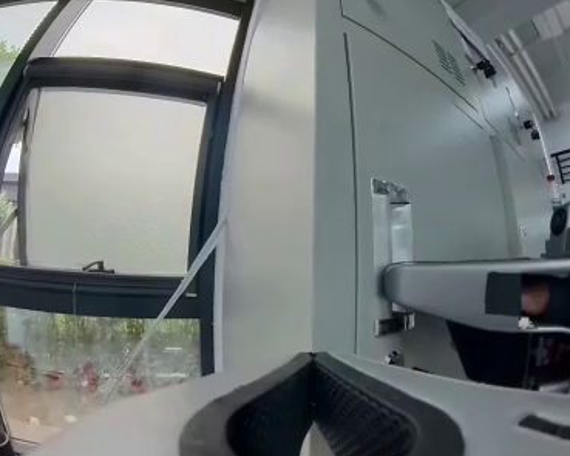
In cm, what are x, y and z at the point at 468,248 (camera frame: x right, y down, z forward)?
(18.5, 1.9, 19.4)

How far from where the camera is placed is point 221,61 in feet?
3.081

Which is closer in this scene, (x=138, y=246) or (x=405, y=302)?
(x=405, y=302)

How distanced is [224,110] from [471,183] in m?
0.890

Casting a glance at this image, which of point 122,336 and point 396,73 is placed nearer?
point 396,73

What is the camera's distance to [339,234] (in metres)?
0.136

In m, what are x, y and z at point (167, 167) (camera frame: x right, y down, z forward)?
(-0.452, -0.233, 0.850)

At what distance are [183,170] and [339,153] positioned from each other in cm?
85.3

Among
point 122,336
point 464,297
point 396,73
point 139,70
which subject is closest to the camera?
point 464,297

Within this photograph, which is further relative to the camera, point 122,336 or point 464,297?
point 122,336

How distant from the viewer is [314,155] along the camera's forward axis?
0.139 m

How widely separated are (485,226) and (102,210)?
1071mm

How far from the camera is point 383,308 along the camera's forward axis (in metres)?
0.140

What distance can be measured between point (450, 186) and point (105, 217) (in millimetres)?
1009

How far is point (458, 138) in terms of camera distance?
22.1cm

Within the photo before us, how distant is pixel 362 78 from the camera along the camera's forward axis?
17.1 cm

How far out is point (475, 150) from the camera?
23.8 centimetres

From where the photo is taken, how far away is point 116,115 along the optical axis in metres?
0.809

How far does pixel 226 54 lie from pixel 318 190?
1.175 meters

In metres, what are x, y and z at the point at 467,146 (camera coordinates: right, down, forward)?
(0.220, -0.104, 0.230)

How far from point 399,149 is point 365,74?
72mm

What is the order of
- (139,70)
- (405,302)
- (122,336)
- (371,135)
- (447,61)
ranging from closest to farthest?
(405,302)
(371,135)
(447,61)
(122,336)
(139,70)

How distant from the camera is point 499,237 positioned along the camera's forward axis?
0.758ft
